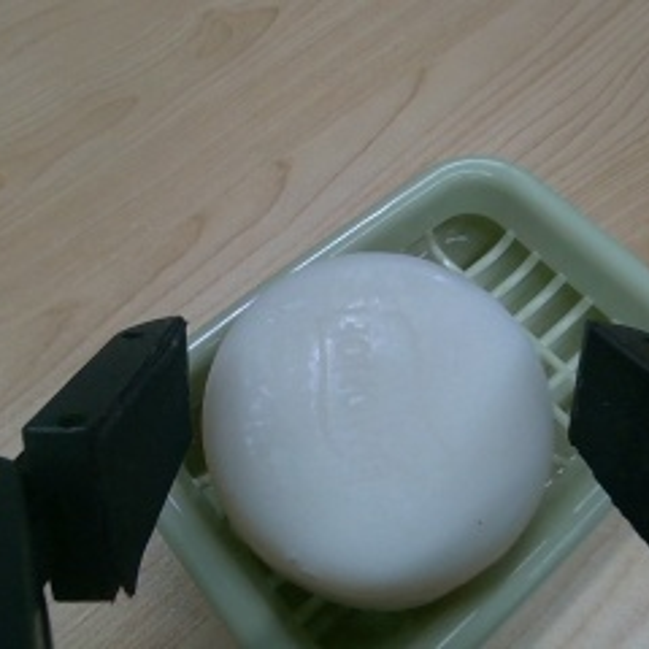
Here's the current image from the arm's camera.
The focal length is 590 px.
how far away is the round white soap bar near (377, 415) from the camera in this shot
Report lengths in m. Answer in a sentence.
The round white soap bar near (377, 415) lies at roughly 0.101 meters from the camera.
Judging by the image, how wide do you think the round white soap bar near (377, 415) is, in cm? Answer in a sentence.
The true width of the round white soap bar near (377, 415) is 6.1 centimeters.
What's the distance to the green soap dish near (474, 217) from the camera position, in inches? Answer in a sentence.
From the lens, the green soap dish near (474, 217) is about 6.1 inches away.
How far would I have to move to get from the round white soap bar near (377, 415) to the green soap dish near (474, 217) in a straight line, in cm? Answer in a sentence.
The 3D distance between the round white soap bar near (377, 415) and the green soap dish near (474, 217) comes to 7.5 centimeters.
